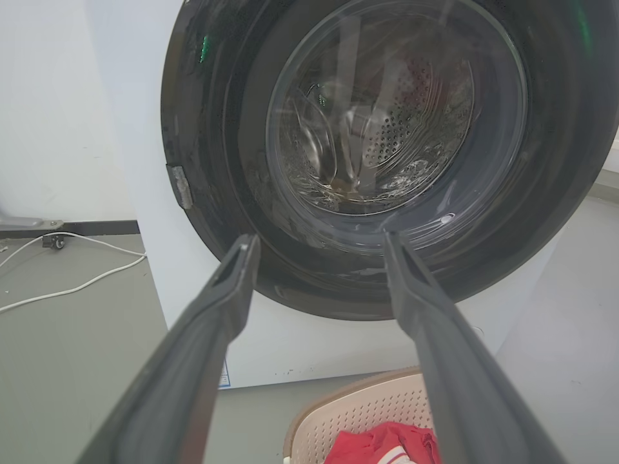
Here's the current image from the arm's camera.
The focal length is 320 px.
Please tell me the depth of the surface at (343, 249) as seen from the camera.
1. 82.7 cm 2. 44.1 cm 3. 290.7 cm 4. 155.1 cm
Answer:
2.
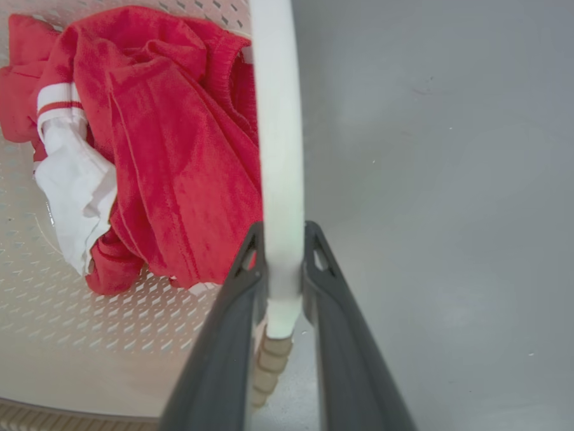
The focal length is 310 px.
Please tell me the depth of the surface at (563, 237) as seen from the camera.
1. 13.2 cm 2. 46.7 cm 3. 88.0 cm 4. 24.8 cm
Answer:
4.
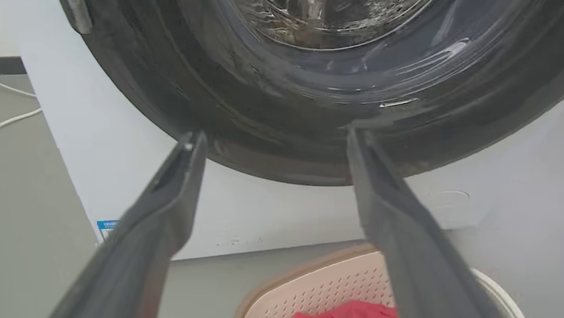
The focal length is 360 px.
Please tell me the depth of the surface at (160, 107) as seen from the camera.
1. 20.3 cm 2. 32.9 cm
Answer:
2.
